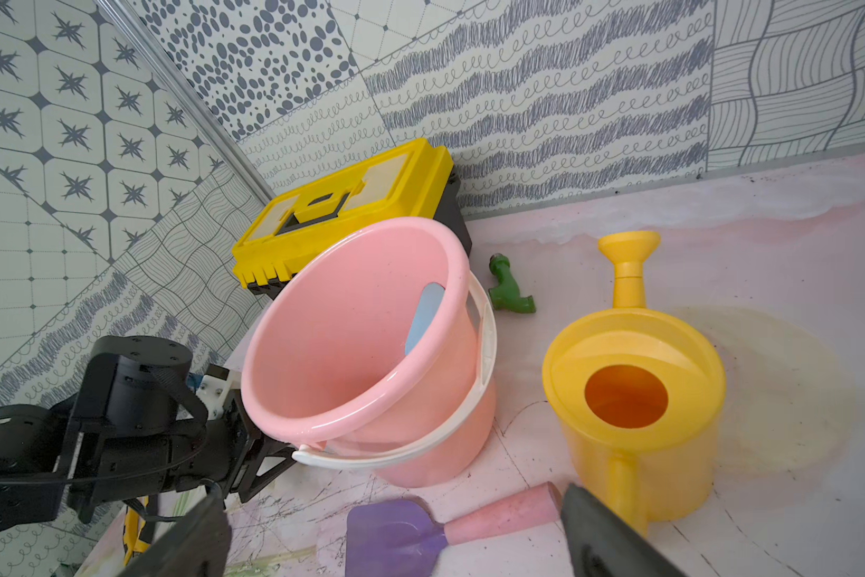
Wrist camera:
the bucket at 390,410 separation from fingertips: 5.7 in
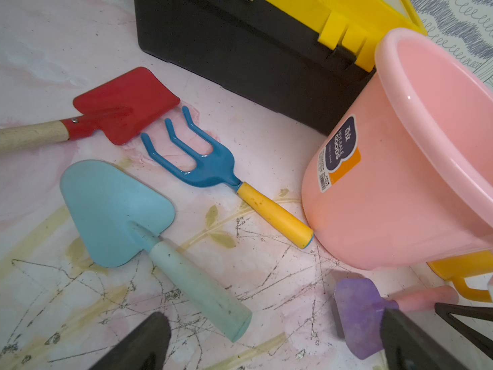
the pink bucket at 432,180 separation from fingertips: 5.1 in
